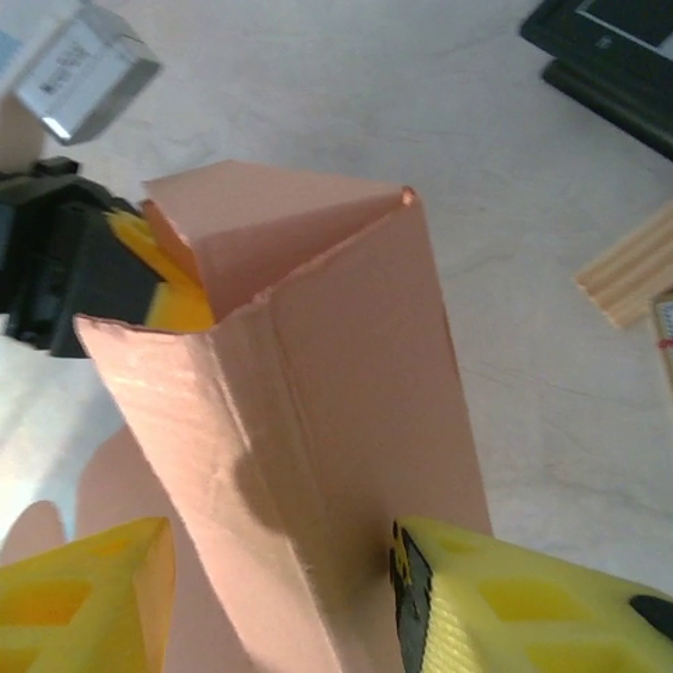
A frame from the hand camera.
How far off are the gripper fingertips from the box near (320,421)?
Looks like 27mm.
